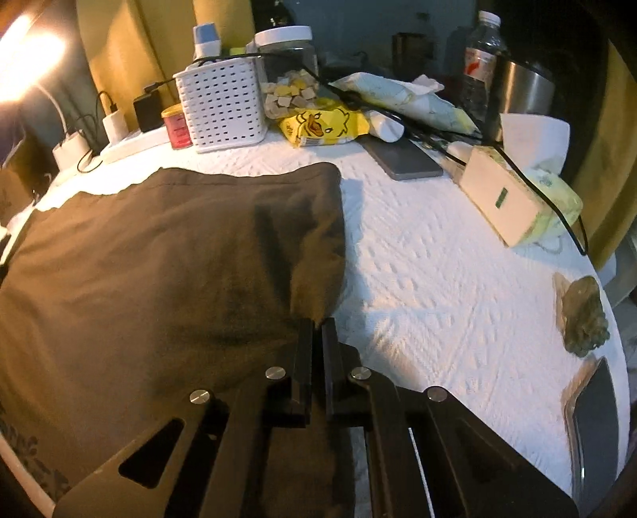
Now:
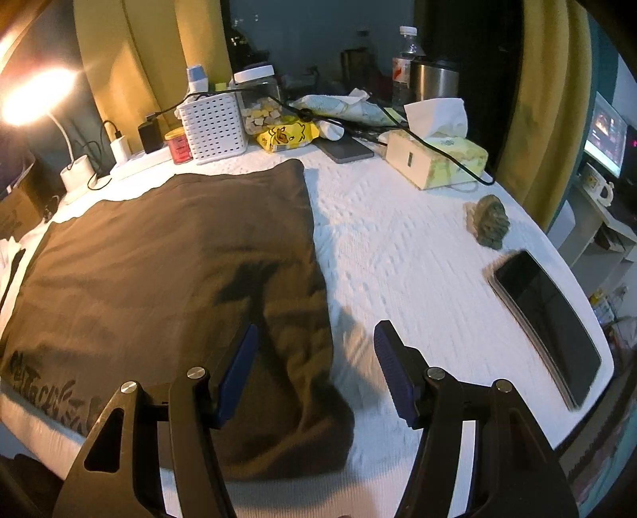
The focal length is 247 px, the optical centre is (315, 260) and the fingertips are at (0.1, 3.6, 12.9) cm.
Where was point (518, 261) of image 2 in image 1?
[601, 382]
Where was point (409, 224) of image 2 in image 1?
[495, 313]
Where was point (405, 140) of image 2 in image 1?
[499, 167]
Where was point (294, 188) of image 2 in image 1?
[323, 216]
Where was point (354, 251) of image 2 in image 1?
[415, 367]
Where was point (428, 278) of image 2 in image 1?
[505, 418]
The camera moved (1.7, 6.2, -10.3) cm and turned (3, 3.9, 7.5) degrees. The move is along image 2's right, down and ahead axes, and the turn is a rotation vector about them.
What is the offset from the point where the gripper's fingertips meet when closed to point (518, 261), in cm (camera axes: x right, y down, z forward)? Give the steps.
In image 1: (601, 382)
Lens distortion: too large to triangulate
Depth by eye: about 17.9 cm
Right of the camera: about 19.6 cm
Down from the camera: about 0.1 cm
From the fingertips = (right, down, depth) - fingertips = (19.6, 0.1, 17.9) - (0.1, 3.6, 12.9) = (19.5, -3.5, 5.0) cm
Between the fingers? no
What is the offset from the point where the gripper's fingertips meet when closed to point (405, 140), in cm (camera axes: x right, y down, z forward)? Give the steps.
In image 1: (499, 167)
Lens distortion: too large to triangulate
Depth by eye: about 26.6 cm
Right of the camera: about 11.2 cm
Down from the camera: about -14.9 cm
From the fingertips = (right, down, depth) - fingertips = (11.2, -14.9, 26.6) - (0.1, 3.6, 12.9) = (11.1, -18.5, 13.7) cm
Between the fingers? no
